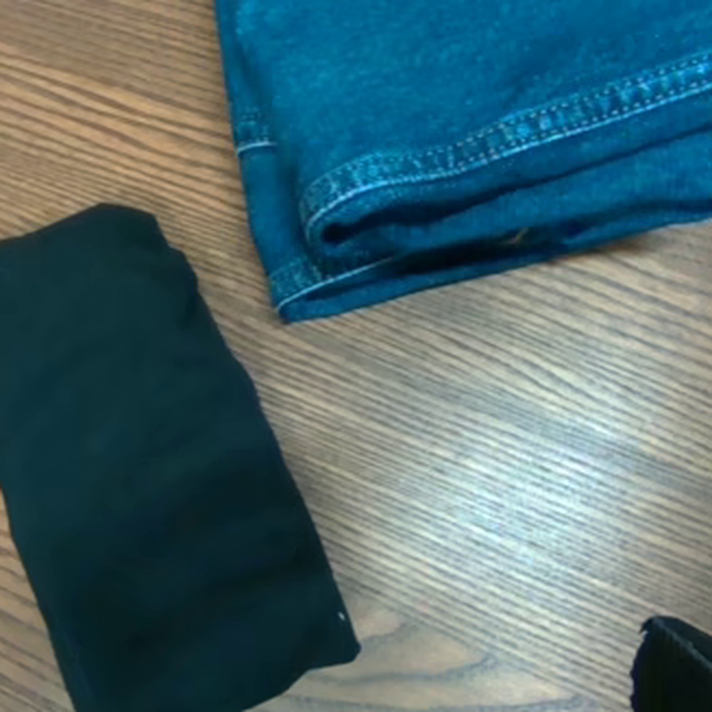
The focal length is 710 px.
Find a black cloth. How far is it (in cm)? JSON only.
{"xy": [166, 541], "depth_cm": 23.9}
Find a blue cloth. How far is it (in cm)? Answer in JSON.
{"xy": [480, 133], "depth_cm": 21.6}
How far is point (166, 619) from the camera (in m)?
0.231
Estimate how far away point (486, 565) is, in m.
0.258
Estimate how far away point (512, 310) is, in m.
0.274
